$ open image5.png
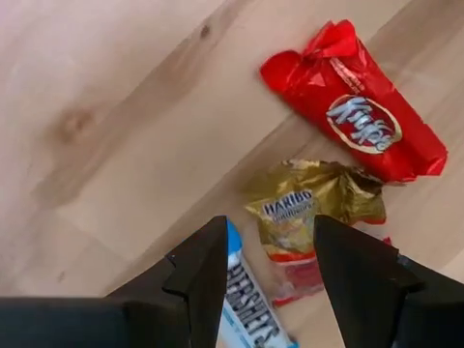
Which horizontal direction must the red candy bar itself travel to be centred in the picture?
Left
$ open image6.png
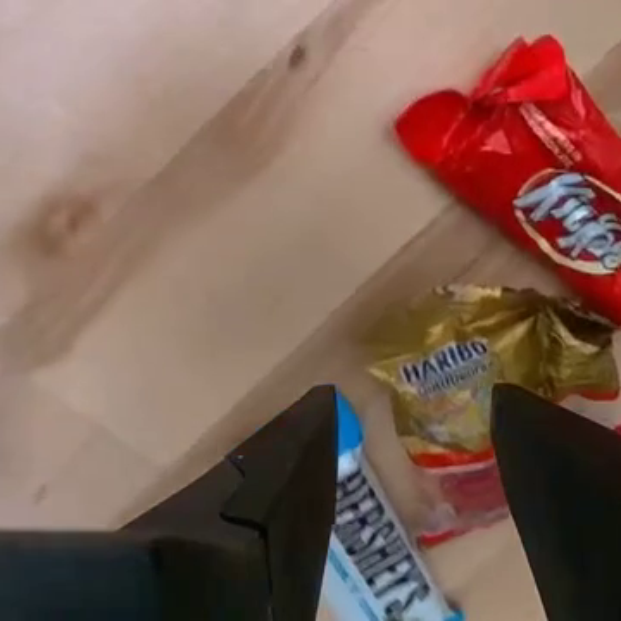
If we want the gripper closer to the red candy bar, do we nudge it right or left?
Right
